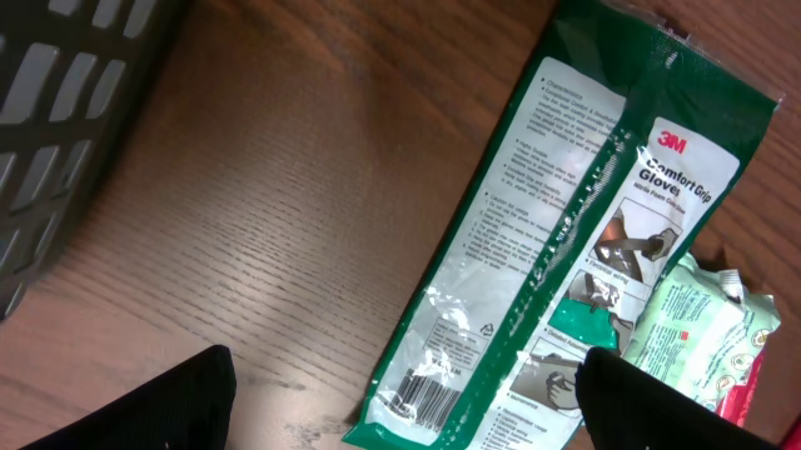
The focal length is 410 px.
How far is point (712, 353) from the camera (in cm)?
25.1
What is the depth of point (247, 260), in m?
0.236
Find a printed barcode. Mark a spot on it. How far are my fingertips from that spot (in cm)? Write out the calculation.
Where the fingertips would meet: pixel (399, 369), depth ≈ 9.5 cm
Printed barcode: pixel (423, 400), depth ≈ 25.1 cm
Forward = object depth - fingertip depth = 25.1 - 9.5 = 15.6 cm
Right of the fingertips ≈ 1.3 cm
Down from the fingertips ≈ 7.5 cm
Straight-line distance = √(forward² + right² + down²) = √(15.6² + 1.3² + 7.5²) = 17.4 cm
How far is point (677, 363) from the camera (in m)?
0.254
